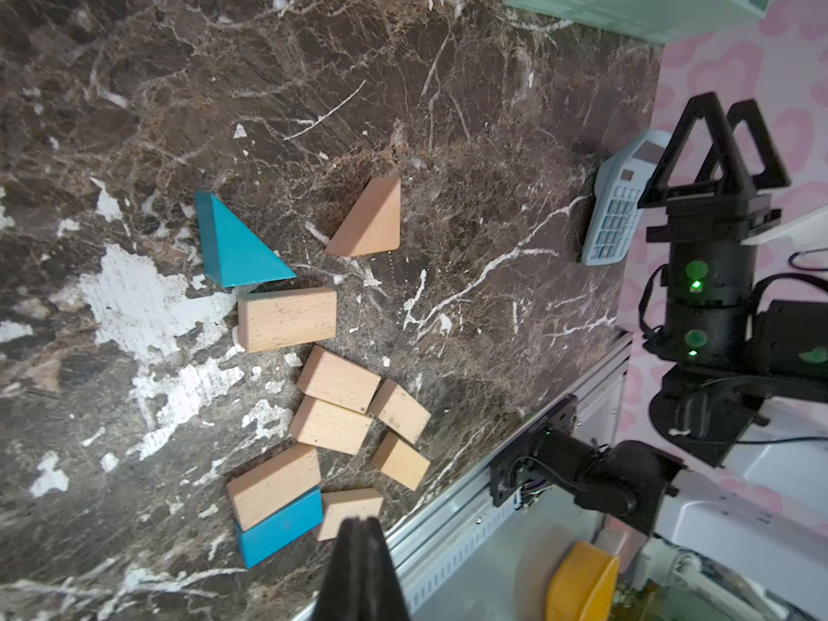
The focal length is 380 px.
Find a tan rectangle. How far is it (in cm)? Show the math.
Location: (264, 490)
Endpoints: (263, 462), (287, 503)
Apparent size = √((287 − 263)² + (503 − 462)²) = 48 px
Real size ≈ 3.2 cm
Distance from the camera = focal length × real size / apparent size = 380 × 3.2 / 48 = 25.3 cm
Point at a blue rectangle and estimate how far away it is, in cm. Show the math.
Location: (297, 518)
Endpoints: (239, 548), (322, 508)
Apparent size = √((322 − 239)² + (548 − 508)²) = 92 px
Real size ≈ 6.0 cm
Distance from the camera = focal length × real size / apparent size = 380 × 6.0 / 92 = 24.8 cm
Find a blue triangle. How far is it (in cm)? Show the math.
Location: (238, 258)
Endpoints: (206, 274), (249, 230)
Apparent size = √((249 − 206)² + (274 − 230)²) = 62 px
Real size ≈ 3.1 cm
Distance from the camera = focal length × real size / apparent size = 380 × 3.1 / 62 = 19.0 cm
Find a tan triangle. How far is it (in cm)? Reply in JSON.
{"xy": [368, 232], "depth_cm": 22.3}
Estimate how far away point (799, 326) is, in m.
0.29
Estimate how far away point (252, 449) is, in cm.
24.7
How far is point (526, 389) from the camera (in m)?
0.47
